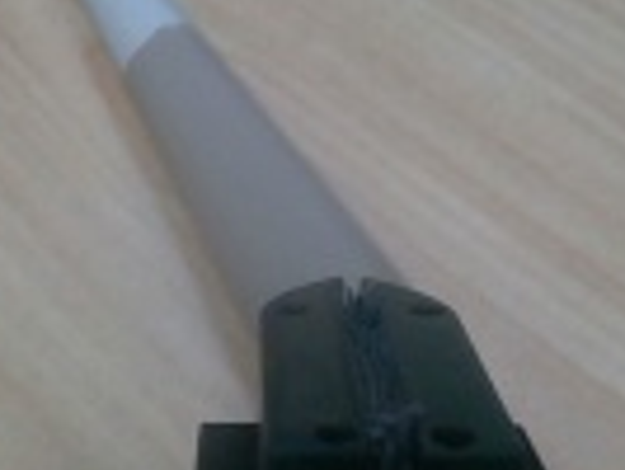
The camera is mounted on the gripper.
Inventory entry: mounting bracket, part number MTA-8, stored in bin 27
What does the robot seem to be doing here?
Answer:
Reaching for or gripping a long grey object
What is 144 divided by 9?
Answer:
16
Camera-to-thin grey handle at [242, 185] range?
Answer:
15.1 cm.
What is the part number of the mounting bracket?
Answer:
MTA-8
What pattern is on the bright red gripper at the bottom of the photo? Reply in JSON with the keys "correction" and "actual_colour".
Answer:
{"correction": "The gripper is not bright red", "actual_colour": "black or very dark"}
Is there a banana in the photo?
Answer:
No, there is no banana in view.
Tell me the distance from the viewpoint to the surface at [321, 336].
Answer:
9.5 cm.
